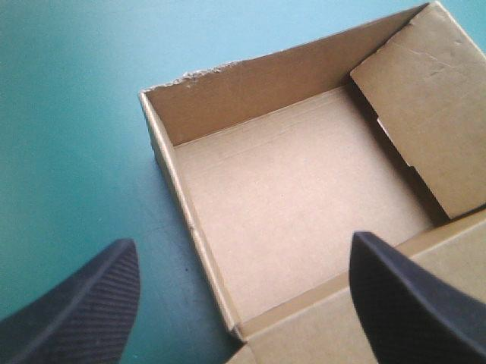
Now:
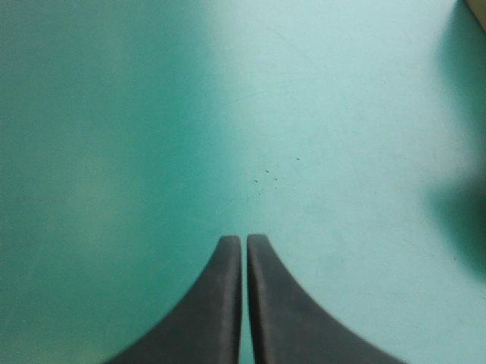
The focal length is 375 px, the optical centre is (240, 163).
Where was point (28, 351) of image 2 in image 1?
out of view
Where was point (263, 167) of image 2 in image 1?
out of view
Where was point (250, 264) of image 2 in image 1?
on the gripper
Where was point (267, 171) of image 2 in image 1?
out of view
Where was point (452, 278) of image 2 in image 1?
out of view
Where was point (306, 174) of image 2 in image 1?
out of view
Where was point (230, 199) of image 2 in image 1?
out of view
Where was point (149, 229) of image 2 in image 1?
out of view
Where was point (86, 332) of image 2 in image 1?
out of view
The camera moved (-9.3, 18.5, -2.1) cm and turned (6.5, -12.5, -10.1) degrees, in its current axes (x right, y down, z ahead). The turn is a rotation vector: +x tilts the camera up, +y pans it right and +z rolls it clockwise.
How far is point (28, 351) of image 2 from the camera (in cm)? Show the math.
Match in image 1: out of view, so can't triangulate
Depth ~ 25.4 cm
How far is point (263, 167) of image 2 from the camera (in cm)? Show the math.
Match in image 1: out of view, so can't triangulate
Depth ~ 31.9 cm
